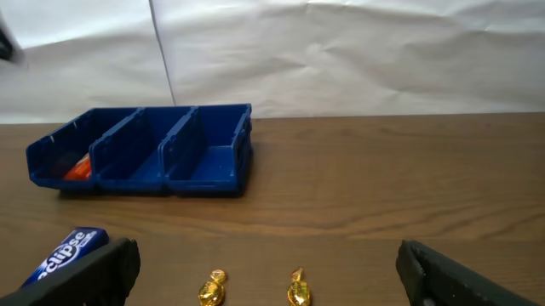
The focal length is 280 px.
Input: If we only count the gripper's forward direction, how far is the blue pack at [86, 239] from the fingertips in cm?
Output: about 14.4 centimetres
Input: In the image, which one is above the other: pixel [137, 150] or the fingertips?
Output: pixel [137, 150]
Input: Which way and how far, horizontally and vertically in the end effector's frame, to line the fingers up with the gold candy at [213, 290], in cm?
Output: 5.5 centimetres to the left / 15.7 centimetres down
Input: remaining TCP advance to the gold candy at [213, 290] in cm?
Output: about 9.2 centimetres
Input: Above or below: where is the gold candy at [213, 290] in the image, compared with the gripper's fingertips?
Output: below
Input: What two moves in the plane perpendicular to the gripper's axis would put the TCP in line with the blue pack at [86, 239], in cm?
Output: 20.3 centimetres to the left / 14.8 centimetres down
